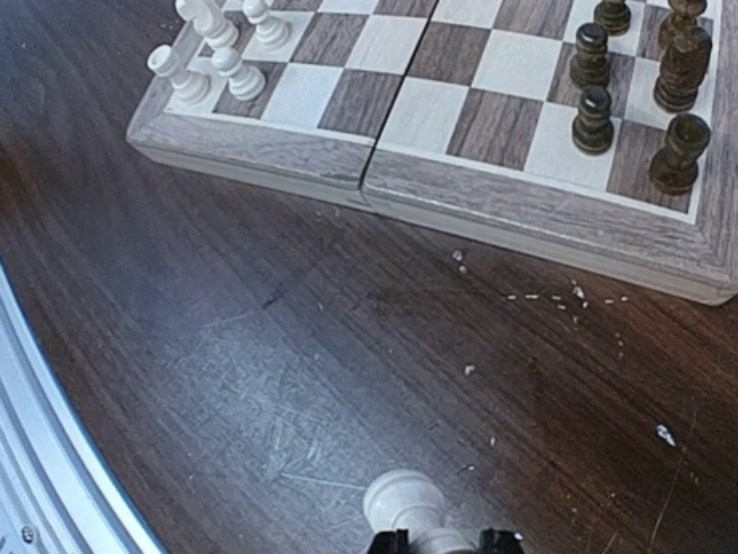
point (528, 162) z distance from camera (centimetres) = 18.3
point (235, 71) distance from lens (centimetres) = 21.7
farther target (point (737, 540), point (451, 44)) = point (451, 44)
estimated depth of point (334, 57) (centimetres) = 22.4
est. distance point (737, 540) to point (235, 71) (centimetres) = 27.1
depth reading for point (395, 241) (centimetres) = 22.0
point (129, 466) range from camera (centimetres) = 23.5
